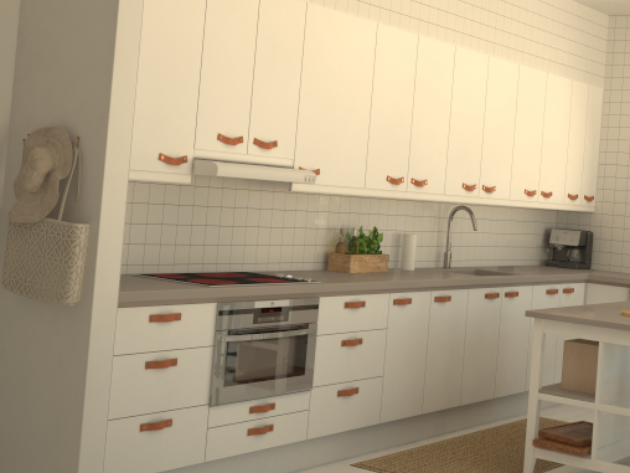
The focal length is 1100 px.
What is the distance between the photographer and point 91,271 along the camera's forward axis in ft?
14.3

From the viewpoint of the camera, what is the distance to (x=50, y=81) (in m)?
4.54

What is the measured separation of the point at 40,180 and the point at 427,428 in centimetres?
295

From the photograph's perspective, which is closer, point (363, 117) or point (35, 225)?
point (35, 225)

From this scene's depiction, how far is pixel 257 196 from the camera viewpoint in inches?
231

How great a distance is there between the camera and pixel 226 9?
5.11 m

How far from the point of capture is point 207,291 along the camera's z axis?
15.8ft

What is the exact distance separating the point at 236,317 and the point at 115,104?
1.18m

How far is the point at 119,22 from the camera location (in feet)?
14.1

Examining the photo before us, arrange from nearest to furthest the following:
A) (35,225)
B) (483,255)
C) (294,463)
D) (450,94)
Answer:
(35,225) < (294,463) < (450,94) < (483,255)

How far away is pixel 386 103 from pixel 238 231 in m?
1.11

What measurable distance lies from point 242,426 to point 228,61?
1.67 meters

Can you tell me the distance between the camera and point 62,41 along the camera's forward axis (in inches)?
177

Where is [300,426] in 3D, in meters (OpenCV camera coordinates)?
(-0.06, 0.91, 5.44)

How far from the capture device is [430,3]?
6.38m

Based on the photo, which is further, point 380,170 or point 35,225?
point 380,170

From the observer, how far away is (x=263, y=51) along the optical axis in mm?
5322

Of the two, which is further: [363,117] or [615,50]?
[615,50]

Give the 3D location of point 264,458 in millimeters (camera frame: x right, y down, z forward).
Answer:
(-229, 1044, 5343)

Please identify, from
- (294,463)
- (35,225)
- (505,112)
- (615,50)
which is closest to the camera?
(35,225)

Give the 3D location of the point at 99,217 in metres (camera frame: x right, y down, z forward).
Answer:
(-0.81, -0.08, 4.32)

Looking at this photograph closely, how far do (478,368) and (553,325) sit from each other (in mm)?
1344

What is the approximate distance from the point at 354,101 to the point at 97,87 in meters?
1.87
